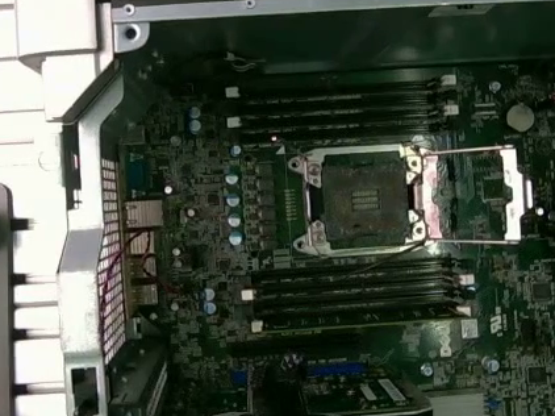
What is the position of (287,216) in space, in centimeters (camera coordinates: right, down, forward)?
(0.6, 0.6, 36.4)

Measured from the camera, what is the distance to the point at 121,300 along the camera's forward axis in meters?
0.311

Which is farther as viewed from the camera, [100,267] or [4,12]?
[4,12]

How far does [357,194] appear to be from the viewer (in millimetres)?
367

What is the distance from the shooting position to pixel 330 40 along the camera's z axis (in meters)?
0.281

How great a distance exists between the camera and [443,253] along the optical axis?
0.374 meters

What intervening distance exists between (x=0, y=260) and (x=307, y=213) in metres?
0.220

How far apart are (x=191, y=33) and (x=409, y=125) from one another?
0.619 ft

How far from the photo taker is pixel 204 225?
0.359 m

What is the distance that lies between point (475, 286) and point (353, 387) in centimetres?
11.7

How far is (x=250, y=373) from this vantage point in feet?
1.190

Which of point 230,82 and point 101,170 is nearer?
point 101,170

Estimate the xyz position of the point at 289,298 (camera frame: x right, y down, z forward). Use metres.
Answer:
(0.008, 0.062, 0.363)

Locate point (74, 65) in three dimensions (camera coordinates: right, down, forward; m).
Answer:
(-0.084, -0.059, 0.207)

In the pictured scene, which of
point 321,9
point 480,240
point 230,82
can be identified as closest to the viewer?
point 321,9

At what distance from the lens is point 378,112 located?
0.367 m

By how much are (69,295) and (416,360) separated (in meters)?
0.257

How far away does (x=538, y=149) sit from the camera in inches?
14.97

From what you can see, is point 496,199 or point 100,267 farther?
point 496,199

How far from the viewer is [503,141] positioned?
377 millimetres

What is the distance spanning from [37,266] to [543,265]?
0.362 m

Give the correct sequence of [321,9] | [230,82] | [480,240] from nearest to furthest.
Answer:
[321,9], [230,82], [480,240]

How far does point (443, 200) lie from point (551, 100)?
10.1 cm
